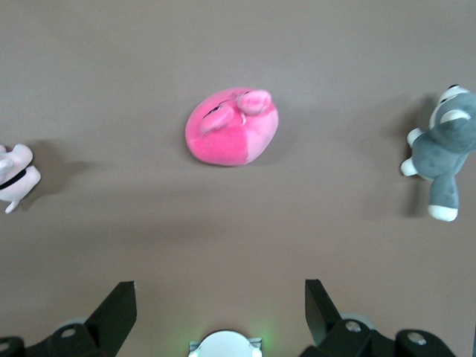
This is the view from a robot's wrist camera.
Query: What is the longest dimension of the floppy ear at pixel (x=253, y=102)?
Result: 5.4cm
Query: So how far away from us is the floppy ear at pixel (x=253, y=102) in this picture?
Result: 46.6cm
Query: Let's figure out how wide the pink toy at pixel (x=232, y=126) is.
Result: 17.9cm
